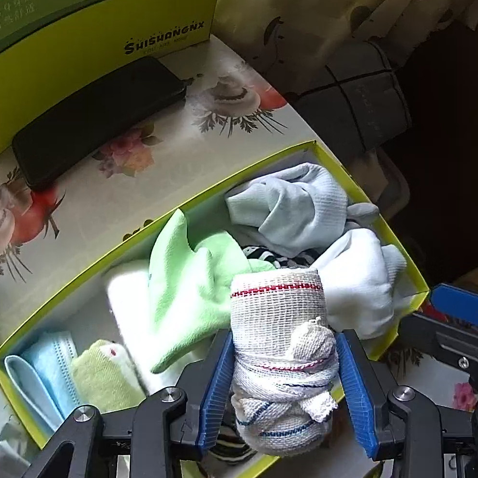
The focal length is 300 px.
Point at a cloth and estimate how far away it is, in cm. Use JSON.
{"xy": [291, 211], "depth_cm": 17.9}
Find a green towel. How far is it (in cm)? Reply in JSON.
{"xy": [104, 375], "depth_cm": 11.4}
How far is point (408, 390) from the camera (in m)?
0.077
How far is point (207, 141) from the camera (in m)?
0.228
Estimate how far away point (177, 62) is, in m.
0.244
